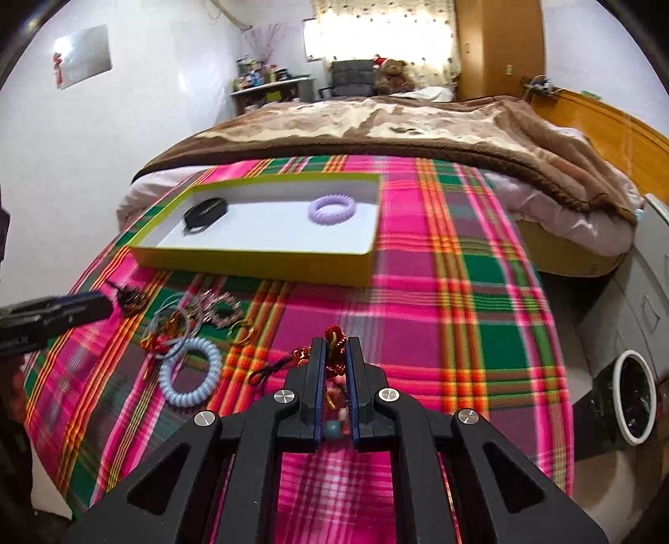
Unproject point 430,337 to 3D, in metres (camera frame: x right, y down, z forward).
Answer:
(0.066, 0.038, 0.162)

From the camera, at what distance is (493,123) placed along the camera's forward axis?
1017 millimetres

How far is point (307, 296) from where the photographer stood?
7.80 inches

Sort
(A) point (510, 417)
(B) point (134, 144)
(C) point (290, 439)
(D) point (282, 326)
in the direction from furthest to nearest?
(B) point (134, 144), (D) point (282, 326), (A) point (510, 417), (C) point (290, 439)

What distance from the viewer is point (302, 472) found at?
10.9 cm

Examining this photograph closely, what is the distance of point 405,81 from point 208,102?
70.79 inches

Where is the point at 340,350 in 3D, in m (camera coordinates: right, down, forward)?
(0.004, 0.034, 0.122)

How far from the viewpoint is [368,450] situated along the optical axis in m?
0.067

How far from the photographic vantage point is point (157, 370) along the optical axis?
6.15 inches

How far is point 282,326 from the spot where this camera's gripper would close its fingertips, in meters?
0.063

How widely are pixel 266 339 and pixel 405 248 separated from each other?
0.469 feet

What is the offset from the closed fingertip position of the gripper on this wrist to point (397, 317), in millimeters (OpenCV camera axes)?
(45, -11, 47)

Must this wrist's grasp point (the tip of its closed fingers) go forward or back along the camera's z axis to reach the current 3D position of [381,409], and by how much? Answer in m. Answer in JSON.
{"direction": "back", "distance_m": 0.055}

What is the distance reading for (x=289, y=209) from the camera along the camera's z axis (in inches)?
11.59

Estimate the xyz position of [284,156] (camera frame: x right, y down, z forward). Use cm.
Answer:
(-11.6, -29.8, 56.1)

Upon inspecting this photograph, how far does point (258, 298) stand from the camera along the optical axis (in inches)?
7.94

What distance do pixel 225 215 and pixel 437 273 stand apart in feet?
0.858

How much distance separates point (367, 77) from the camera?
183.2cm

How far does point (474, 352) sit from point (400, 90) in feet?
8.365

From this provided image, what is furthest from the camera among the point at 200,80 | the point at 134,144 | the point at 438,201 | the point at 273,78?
the point at 273,78

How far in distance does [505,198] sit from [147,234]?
660 mm

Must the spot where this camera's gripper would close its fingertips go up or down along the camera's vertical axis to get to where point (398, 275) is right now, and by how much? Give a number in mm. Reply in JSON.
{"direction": "up", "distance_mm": 41}

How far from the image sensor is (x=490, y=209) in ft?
0.862

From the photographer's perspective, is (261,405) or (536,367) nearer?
(261,405)

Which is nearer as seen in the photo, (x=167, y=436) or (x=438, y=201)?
(x=167, y=436)

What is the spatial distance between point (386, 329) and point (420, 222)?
0.448ft

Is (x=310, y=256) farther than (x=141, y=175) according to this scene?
No
